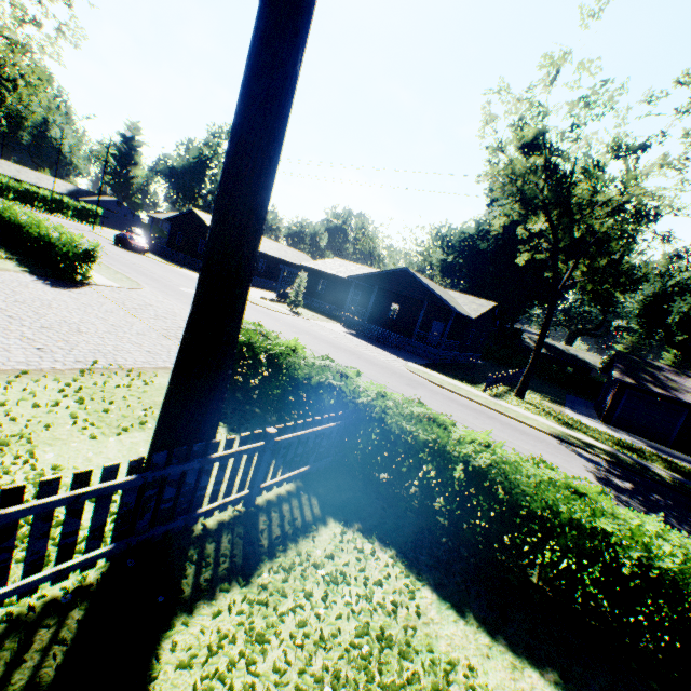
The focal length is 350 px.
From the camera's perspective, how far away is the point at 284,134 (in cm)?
390

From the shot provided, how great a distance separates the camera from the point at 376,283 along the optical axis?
31375 millimetres

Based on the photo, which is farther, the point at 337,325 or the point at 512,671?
the point at 337,325

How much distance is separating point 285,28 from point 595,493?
7.07 metres

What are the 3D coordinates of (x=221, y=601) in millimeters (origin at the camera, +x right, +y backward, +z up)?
(-1331, -3721, -2761)

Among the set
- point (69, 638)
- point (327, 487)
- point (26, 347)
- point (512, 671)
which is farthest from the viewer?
point (26, 347)

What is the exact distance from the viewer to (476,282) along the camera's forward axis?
50156mm

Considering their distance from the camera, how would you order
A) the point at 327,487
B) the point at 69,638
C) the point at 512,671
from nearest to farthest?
the point at 69,638 → the point at 512,671 → the point at 327,487

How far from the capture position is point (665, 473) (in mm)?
15984

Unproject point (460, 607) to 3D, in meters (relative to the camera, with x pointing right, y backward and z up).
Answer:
(1.56, -4.69, -3.56)

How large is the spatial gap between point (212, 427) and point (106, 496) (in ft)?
4.36

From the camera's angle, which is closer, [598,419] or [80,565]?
[80,565]

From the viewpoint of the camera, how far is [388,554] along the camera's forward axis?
523 centimetres

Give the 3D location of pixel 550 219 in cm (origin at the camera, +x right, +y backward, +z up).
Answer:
(1365, -2305, 839)

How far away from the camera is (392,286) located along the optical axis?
100.0 feet

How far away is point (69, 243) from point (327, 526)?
1727cm

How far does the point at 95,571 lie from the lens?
11.8 feet

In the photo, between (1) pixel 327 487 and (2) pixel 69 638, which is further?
(1) pixel 327 487

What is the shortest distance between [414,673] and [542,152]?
24.8 metres

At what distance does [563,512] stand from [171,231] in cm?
5144

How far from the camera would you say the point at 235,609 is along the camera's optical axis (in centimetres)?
369

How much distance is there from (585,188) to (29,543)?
28.8 meters

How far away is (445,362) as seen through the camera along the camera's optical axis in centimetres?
3044
